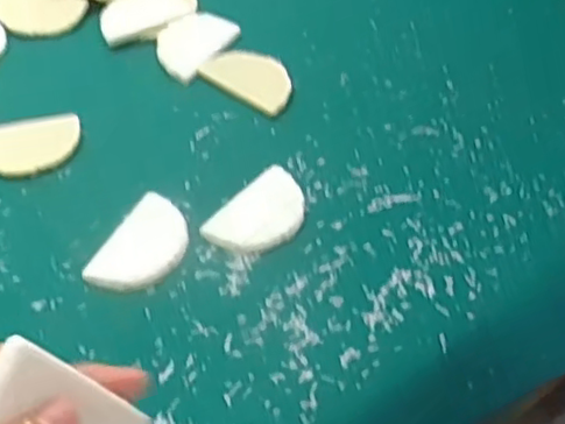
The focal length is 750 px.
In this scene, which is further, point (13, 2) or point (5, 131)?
point (13, 2)

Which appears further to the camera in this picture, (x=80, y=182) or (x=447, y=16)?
(x=447, y=16)

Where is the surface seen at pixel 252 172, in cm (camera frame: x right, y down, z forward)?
(-2.0, -2.5, 48.8)

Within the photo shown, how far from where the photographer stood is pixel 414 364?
0.409 m

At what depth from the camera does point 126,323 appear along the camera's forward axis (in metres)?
0.424

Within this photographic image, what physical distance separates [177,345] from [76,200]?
0.122 m

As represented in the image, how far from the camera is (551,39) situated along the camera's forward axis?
0.572 meters

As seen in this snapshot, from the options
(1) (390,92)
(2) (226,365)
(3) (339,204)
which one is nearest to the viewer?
(2) (226,365)

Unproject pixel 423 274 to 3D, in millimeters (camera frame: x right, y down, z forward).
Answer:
(84, 37, 441)

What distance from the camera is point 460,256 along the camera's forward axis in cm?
44.9

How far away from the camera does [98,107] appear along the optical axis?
1.704 feet

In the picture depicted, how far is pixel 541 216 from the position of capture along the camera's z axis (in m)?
0.466

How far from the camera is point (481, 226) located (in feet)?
1.518

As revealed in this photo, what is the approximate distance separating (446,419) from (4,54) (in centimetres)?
39.2

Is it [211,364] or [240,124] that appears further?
[240,124]

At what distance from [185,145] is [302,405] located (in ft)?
0.658

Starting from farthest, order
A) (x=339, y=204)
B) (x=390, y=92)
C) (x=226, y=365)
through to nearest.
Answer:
(x=390, y=92)
(x=339, y=204)
(x=226, y=365)

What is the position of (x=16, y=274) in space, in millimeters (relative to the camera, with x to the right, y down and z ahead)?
(-153, 36, 440)

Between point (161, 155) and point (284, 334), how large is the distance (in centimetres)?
15.5

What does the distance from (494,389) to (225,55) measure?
0.978ft

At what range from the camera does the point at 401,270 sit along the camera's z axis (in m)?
0.444

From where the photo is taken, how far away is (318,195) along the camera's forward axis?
1.571 ft

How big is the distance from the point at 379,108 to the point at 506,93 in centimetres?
9.5
